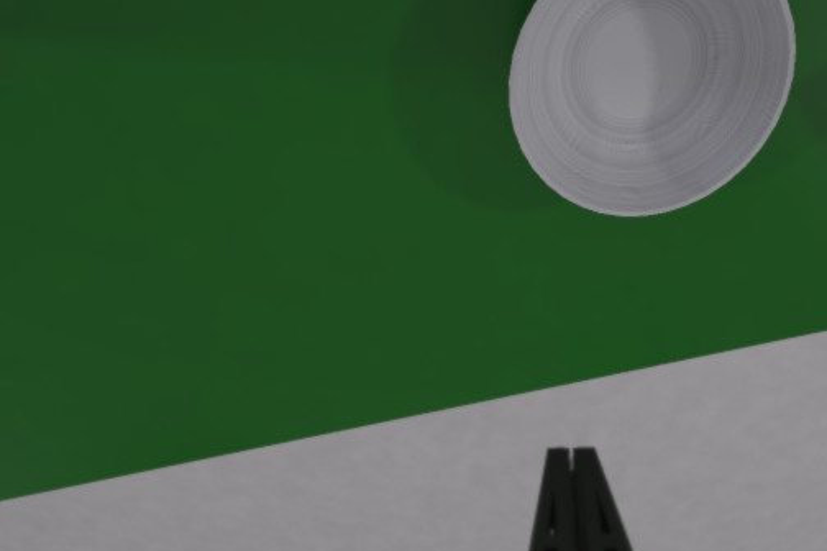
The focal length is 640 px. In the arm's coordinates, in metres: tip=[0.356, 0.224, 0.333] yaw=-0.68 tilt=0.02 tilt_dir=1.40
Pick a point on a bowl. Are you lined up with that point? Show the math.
Bowl: at (650, 82)
Spot straight below the gripper: (541, 62)
Error right in the image ≈ 0.066 m
Error up in the image ≈ -0.018 m
Image right, in the arm's axes = (cos(yaw), sin(yaw)) = (cos(-0.68), sin(-0.68)) = (0.778, -0.629)
Image up, in the arm's axes = (-sin(yaw), cos(yaw)) = (0.629, 0.778)
Move = error right × image right + error up × image up = 0.066 × (0.778, -0.629) + (-0.018) × (0.629, 0.778) = (0.040, -0.056) m
New position = tip + move = (0.356, 0.224) + (0.040, -0.056) = (0.396, 0.168) m
Length of the move = √(0.040² + (-0.056)²) = 0.069 m
Lined up (within 0.02 m)? 0.069 ≥ 0.02, so no
